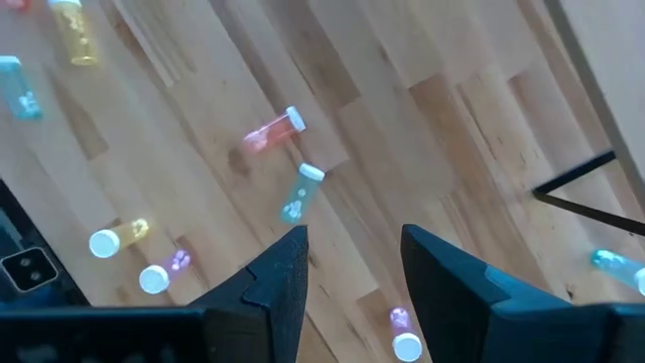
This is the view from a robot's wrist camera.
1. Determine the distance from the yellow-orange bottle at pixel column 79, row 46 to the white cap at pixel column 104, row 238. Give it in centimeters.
Just about 20.9 centimetres.
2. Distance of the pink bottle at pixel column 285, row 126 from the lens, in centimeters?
About 35.0 centimetres.
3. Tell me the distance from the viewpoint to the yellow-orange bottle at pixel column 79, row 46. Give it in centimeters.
It's roughly 34.7 centimetres from the lens.
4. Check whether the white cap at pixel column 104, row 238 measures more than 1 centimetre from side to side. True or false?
True
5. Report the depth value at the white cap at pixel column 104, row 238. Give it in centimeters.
It's roughly 31.4 centimetres from the lens.
